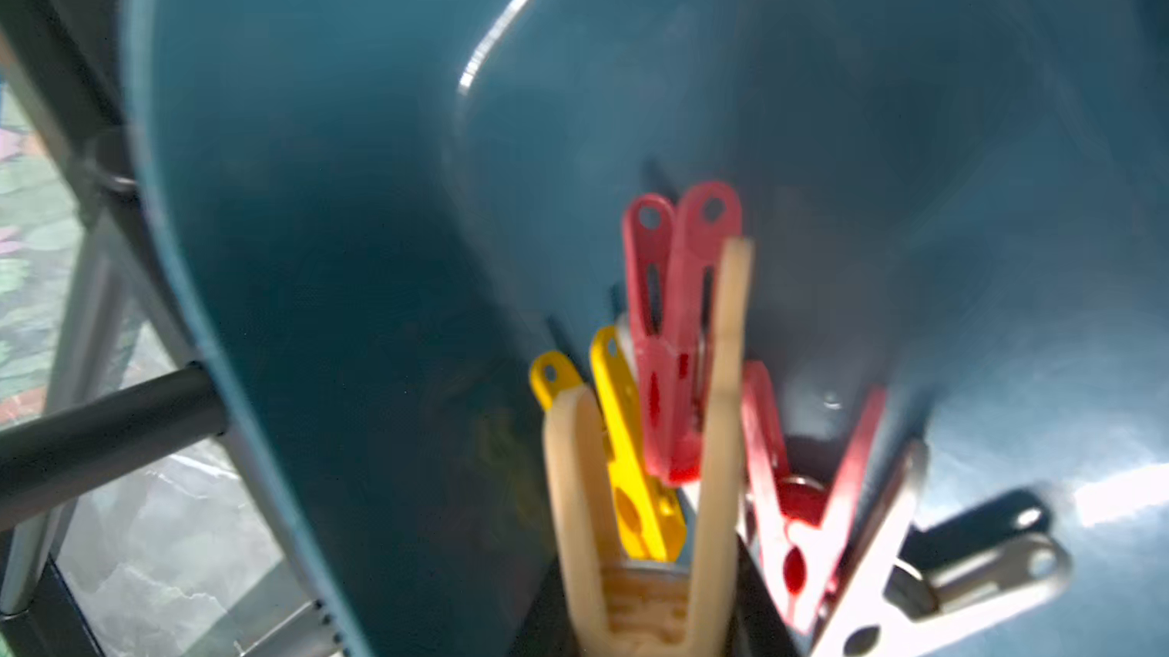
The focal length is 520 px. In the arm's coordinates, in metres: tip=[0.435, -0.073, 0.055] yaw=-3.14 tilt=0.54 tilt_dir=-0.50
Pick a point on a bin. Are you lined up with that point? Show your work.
Bin: at (355, 135)
Spot straight below the gripper: (679, 506)
Gap right in the image: about -0.082 m
Gap up in the image: about 0.072 m
Image right, in the arm's axes = (cos(yaw), sin(yaw)) = (cos(-3.14), sin(-3.14)) = (-1.000, -0.002)
Image up, in the arm's axes = (-sin(yaw), cos(yaw)) = (0.002, -1.000)
Move = gap right * image right + gap up * image up = -0.082 * (-1.000, -0.002) + 0.072 * (0.002, -1.000) = (0.082, -0.072) m
Goal = tip + move = (0.435, -0.073) + (0.082, -0.072) = (0.517, -0.145) m
Distance to move = sqrt(0.082^2 + (-0.072)^2) = 0.109 m
Lined up (within 0.02 m)? 0.109 >= 0.02, so no
